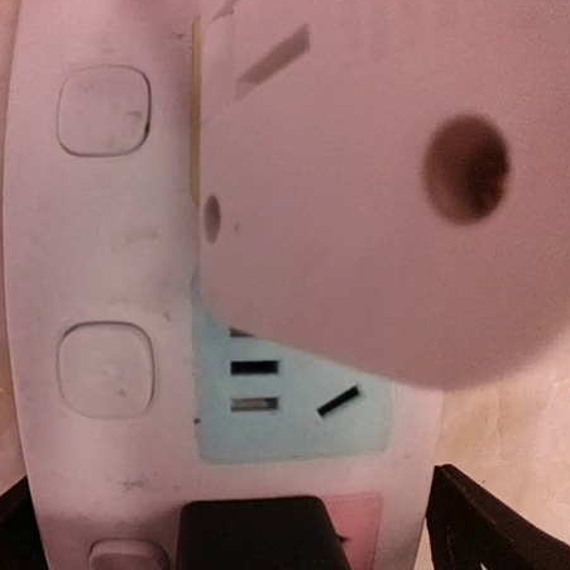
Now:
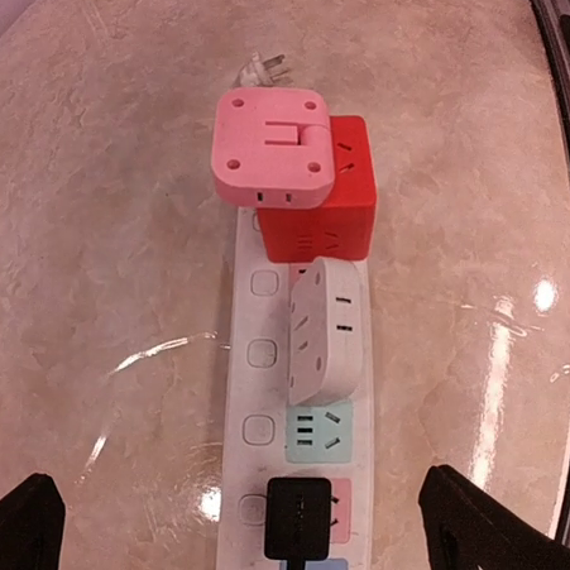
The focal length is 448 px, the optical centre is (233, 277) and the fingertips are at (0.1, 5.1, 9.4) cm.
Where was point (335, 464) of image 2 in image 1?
[343, 458]
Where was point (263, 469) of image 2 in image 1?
[137, 484]
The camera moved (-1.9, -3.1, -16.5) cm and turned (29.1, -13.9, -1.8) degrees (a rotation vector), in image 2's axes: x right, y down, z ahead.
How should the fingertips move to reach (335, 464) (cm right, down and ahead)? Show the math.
Same point in image 1: (343, 458)
Lens distortion: significant, but it mostly cancels in the depth
With the camera's turn undone = (343, 458) rotated by (-29.1, 13.9, 1.8) degrees = (553, 903)
Disparity in y = 903 − 464 = 439 px
Pixels from centre = 903 − 277 = 626 px
Depth = (focal length × move down − pixels from centre × move ahead) ÷ disparity = (448 × (-3.1) − 626 × (-16.5)) ÷ 439 = (-1388.8 − (-10329)) ÷ 439 = 8940.2 ÷ 439 = 20.4 cm
Right of the camera ≈ 5.0 cm
Down from the camera ≈ 9.2 cm
From the fingertips = (right, down, depth) − fingertips = (5.0, 9.2, 20.4) − (0.1, 5.1, 9.4) = (4.9, 4.1, 11.0) cm
Between the fingers? no
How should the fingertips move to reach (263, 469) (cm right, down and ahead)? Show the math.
Same point in image 1: (137, 484)
Lens distortion: significant, but it mostly cancels in the depth
With the camera's turn undone = (137, 484) rotated by (-29.1, 13.9, 1.8) degrees = (215, 870)
Disparity in y = 870 − 469 = 401 px
Pixels from centre = 870 − 277 = 593 px
Depth = (focal length × move down − pixels from centre × move ahead) ÷ disparity = (448 × (-3.1) − 593 × (-16.5)) ÷ 401 = (-1388.8 − (-9784.5)) ÷ 401 = 8395.7 ÷ 401 = 20.9 cm
Right of the camera ≈ 1.5 cm
Down from the camera ≈ 9.6 cm
From the fingertips = (right, down, depth) − fingertips = (1.5, 9.6, 20.9) − (0.1, 5.1, 9.4) = (1.4, 4.5, 11.5) cm
Between the fingers? no
